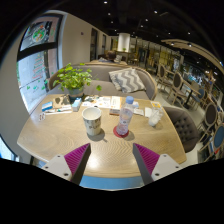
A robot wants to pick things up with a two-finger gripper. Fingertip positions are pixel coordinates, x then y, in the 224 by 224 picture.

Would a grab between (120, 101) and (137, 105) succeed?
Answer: Yes

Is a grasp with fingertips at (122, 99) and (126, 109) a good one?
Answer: No

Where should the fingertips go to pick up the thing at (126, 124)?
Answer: [[122, 102], [134, 106]]

